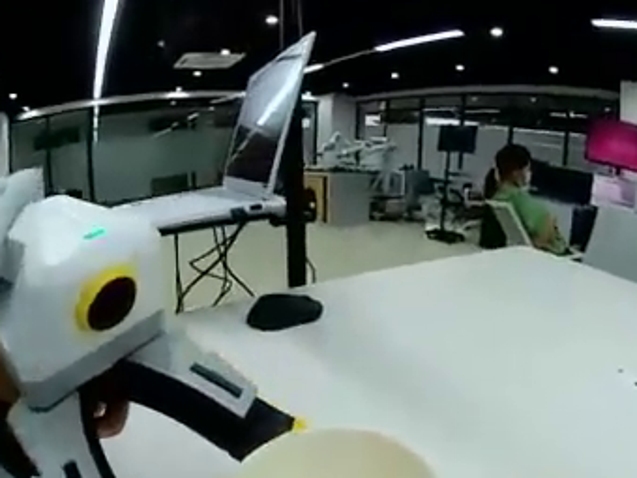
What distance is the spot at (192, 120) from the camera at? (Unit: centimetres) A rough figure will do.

Around 557 centimetres.

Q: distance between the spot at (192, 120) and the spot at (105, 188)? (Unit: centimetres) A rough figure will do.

Around 160 centimetres.

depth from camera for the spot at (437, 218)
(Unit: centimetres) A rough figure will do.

Around 480 centimetres.

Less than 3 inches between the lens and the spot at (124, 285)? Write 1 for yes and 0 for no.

0

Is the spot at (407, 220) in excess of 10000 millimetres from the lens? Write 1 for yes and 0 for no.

0

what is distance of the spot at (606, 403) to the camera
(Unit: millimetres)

Around 320 millimetres.

